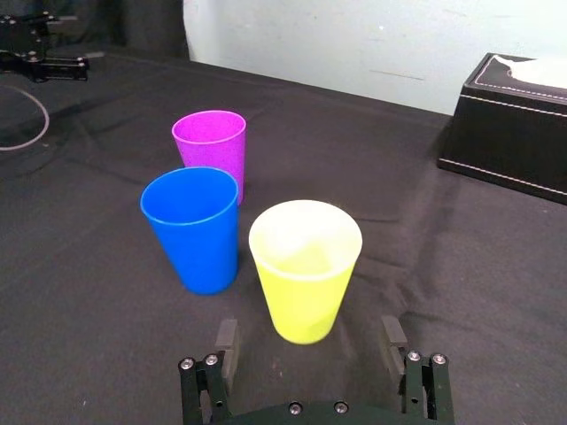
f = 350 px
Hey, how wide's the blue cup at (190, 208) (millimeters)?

About 53 millimeters across.

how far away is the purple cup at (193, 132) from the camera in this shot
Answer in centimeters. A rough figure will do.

Looks like 33 centimeters.

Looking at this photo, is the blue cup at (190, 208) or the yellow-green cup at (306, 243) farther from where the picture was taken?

That would be the blue cup.

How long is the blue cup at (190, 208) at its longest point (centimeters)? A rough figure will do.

It's about 9 centimeters long.

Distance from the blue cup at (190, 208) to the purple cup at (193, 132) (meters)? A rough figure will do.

Around 0.09 meters.

